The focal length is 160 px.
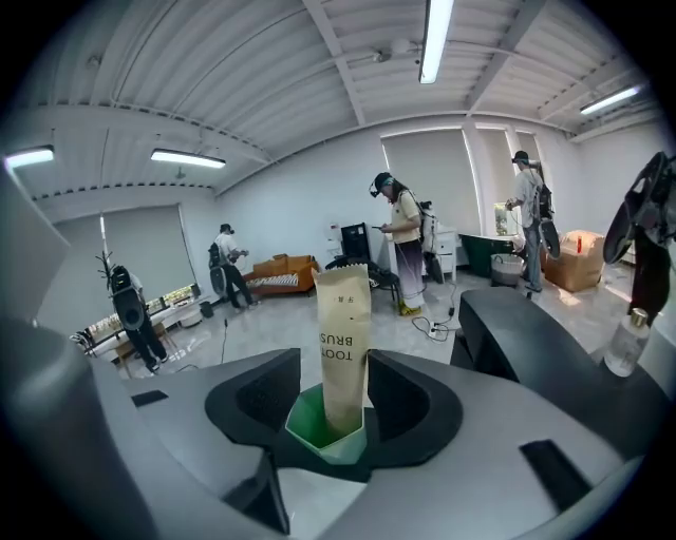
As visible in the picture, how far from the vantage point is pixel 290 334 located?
1.699 m

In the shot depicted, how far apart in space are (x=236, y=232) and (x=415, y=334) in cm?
399.3

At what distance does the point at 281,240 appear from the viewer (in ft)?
10.264

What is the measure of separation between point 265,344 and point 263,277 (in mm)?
1797

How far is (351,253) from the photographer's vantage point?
246.5 centimetres

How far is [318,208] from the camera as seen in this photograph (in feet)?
9.085

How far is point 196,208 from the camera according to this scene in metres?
2.834

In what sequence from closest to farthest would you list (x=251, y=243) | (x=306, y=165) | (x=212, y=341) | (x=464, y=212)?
(x=212, y=341) → (x=464, y=212) → (x=306, y=165) → (x=251, y=243)

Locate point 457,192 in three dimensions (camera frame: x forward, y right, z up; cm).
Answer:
(212.7, 205.6, 133.6)

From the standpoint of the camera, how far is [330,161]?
2499 mm

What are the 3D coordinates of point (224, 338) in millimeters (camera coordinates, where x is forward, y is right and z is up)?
(1801, -1485, -889)

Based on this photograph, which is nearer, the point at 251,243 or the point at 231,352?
the point at 231,352

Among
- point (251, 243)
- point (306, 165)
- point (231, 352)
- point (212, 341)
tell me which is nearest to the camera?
point (231, 352)

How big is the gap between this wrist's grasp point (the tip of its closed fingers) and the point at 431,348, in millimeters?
1366

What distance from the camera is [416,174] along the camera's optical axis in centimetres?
224.2

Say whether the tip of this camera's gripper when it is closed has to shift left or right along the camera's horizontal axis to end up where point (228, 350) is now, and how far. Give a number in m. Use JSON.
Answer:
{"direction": "left", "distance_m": 1.215}

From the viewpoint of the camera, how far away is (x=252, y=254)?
11.147 feet

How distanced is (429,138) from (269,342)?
3.830 metres

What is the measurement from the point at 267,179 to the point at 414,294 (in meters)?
3.323

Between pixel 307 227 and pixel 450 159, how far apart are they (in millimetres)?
2813

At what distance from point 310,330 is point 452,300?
5.532 feet

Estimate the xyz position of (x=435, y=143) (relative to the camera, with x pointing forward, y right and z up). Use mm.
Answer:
(1990, 1688, 2157)

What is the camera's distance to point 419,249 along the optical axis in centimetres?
139.7

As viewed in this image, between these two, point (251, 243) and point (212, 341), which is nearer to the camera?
point (212, 341)

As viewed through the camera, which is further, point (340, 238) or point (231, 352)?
point (340, 238)

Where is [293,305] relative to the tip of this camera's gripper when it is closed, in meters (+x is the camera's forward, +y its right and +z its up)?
(2.382, -0.670, -0.485)

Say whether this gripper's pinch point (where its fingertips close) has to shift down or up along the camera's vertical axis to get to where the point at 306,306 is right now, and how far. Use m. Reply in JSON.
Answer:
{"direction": "down", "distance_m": 0.466}
